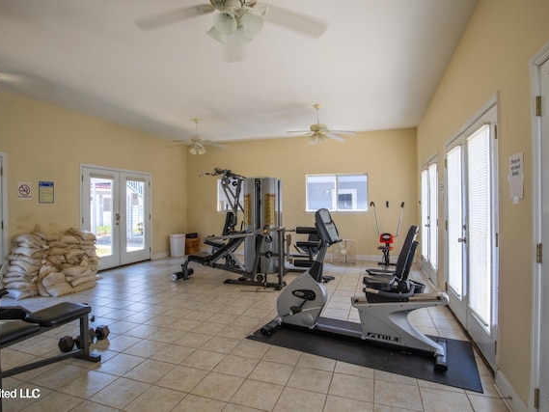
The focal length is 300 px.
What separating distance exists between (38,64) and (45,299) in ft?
10.7

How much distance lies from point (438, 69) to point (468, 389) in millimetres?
3605

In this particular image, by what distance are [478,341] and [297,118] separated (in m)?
4.57

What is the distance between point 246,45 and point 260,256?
131 inches

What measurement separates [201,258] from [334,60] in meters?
3.92

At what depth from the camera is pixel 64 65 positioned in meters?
3.52

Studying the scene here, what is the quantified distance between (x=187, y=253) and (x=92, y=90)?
4755 millimetres

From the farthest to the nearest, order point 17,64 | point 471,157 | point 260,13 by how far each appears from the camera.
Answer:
1. point 17,64
2. point 471,157
3. point 260,13

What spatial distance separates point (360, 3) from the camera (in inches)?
102

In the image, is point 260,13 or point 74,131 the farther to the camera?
point 74,131

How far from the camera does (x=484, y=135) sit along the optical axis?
101 inches

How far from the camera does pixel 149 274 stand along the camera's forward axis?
5771mm

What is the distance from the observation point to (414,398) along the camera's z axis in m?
2.10

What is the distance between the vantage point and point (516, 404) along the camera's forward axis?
1.91 meters

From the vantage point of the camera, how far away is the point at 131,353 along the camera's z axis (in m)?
2.70

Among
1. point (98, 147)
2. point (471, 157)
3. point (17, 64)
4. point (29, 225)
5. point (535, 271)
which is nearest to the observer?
point (535, 271)

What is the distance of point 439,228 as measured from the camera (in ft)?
14.1

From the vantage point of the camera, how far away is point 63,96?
4541 mm

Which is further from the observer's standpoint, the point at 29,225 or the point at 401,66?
the point at 29,225

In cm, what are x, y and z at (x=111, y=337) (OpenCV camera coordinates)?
(-170, 137, 303)

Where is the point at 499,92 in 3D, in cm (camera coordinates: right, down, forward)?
(162, -82, 219)

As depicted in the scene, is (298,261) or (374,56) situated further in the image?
(298,261)

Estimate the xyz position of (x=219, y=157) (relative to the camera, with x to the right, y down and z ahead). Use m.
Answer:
(-1.54, -1.35, 8.21)
